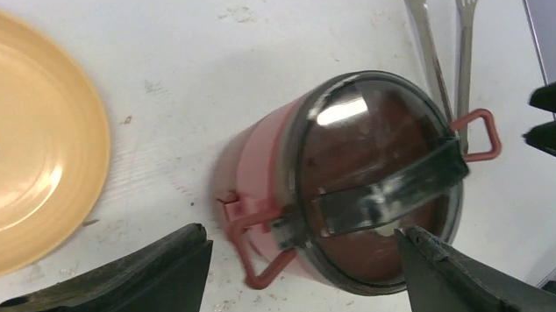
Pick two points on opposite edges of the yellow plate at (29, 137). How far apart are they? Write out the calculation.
Real span ≈ 17.6 cm
Edges: (29, 27), (29, 263)
Span in the image = 263 − 27 = 236 px
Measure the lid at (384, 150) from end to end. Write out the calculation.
Real span ≈ 13.3 cm
Edges: (355, 281), (401, 78)
Span in the image = √((401 − 355)² + (281 − 78)²) = 208 px
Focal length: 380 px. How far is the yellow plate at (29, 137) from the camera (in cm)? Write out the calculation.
Depth = focal length × real span / span in the image = 380 × 17.6 / 236 = 28.3 cm
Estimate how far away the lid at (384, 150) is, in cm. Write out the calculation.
Depth = focal length × real span / span in the image = 380 × 13.3 / 208 = 24.3 cm
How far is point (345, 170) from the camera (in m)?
0.222
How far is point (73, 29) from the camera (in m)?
0.315
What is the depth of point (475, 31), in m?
0.571
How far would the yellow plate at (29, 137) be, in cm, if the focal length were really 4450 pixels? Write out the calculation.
Depth = focal length × real span / span in the image = 4450 × 17.6 / 236 = 331.9 cm
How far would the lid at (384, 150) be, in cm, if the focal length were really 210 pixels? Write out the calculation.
Depth = focal length × real span / span in the image = 210 × 13.3 / 208 = 13.4 cm
